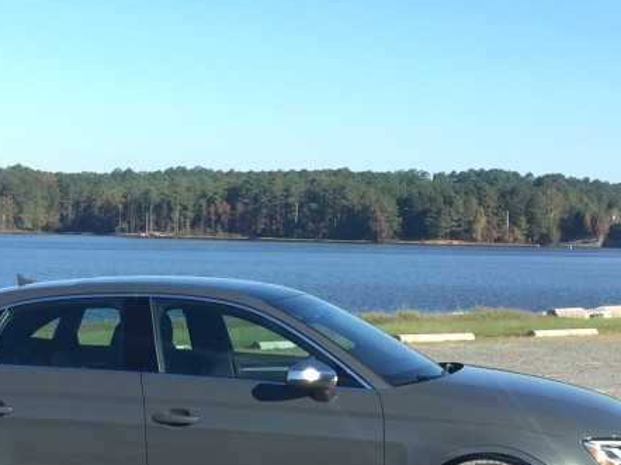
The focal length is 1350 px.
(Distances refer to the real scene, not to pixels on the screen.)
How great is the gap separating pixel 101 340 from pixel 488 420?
2117mm

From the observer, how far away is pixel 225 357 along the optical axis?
719 centimetres

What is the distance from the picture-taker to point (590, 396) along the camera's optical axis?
7533mm

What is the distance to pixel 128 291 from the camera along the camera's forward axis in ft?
24.4

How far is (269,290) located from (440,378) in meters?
1.11

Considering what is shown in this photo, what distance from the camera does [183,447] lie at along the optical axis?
22.9 feet

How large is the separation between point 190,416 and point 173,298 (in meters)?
0.72

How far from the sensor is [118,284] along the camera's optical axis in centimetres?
754

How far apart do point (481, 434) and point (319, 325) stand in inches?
43.7

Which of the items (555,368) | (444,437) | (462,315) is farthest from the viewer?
(462,315)

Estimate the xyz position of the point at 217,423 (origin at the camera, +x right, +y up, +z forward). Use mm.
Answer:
(-485, -991, 6974)

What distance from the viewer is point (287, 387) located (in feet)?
22.9

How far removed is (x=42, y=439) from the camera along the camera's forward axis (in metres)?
7.15

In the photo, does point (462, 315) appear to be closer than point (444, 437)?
No

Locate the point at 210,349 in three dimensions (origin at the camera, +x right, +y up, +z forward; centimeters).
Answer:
(-54, -63, 723)

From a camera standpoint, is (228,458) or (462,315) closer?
(228,458)

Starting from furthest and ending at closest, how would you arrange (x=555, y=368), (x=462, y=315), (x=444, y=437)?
(x=462, y=315) → (x=555, y=368) → (x=444, y=437)

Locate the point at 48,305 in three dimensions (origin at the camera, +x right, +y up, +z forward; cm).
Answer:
(-145, -41, 752)

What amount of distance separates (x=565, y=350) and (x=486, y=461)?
17.0 meters

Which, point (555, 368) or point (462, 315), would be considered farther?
point (462, 315)

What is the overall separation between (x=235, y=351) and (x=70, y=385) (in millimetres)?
900

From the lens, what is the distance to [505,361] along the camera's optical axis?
20.8 meters

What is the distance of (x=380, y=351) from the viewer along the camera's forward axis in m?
7.49
